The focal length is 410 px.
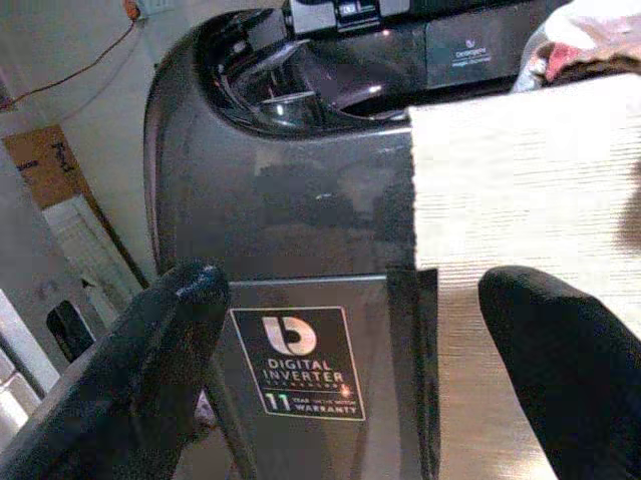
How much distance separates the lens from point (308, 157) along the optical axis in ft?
0.495

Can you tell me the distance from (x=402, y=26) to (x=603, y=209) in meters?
0.420

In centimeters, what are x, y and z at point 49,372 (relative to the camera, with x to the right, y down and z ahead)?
(-12.7, 6.2, 19.2)

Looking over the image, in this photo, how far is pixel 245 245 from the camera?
174mm

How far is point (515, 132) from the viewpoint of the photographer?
116 millimetres

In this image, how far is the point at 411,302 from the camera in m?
0.158

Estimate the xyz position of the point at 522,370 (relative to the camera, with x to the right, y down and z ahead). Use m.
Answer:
(0.042, 0.027, 0.084)

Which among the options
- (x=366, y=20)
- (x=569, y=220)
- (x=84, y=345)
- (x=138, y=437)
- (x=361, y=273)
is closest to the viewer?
(x=138, y=437)

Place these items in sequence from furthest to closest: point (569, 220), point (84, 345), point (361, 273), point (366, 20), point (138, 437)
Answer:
point (366, 20), point (84, 345), point (361, 273), point (569, 220), point (138, 437)

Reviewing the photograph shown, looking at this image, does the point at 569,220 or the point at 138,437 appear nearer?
the point at 138,437

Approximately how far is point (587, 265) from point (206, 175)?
0.143 metres

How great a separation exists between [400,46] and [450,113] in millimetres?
404

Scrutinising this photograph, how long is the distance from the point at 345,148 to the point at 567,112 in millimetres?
68

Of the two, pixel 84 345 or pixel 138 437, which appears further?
pixel 84 345

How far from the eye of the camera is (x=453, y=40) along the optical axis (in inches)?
18.53

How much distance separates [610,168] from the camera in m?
0.114

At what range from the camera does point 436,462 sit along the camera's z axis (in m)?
0.189

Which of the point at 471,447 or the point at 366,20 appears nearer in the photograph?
the point at 471,447

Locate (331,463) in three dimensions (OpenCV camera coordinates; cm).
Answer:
(0.6, 12.2, 22.1)

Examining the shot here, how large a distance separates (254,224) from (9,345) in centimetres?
12.4

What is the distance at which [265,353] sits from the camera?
0.197 m

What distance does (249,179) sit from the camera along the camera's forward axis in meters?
0.164

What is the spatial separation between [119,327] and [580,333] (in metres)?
0.077
